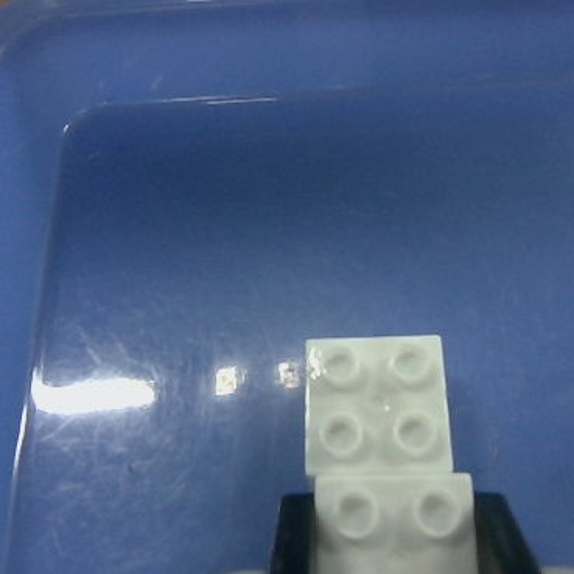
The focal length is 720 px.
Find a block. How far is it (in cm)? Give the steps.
Position in the image: (375, 391)
Edge pixels: (307, 407), (445, 403)
Span in the image = √((445 - 307)² + (407 - 403)²) = 138 px
Real span ≈ 3.1 cm
Depth = focal length × real span / span in the image = 720 × 3.1 / 138 = 16.2 cm
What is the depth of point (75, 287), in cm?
20.0
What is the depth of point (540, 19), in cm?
21.9
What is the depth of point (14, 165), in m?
0.20
